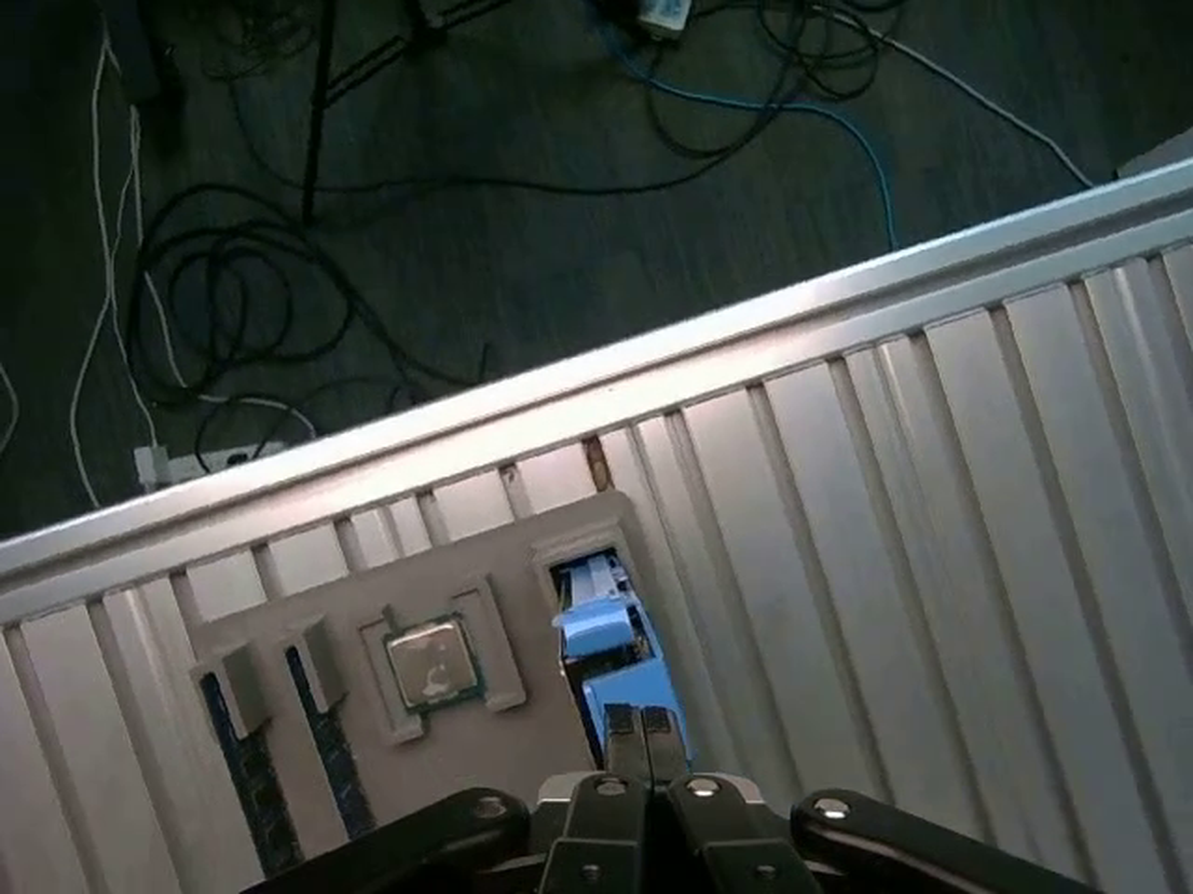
**Question:** What's the square silver chip's width in centimeters? No need to be exact.
**Answer:** 3

**Question:** Find which of the grey tray and the disk lies farther from the camera.
**Answer:** grey tray

**Question:** At what distance from the camera does the ribbed metal bench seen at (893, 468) appear in centimeters? No need to be exact.
**Answer:** 34

**Question:** I want to know how far the square silver chip is from the camera. (Unit: centimeters) No need to be exact.
**Answer:** 32

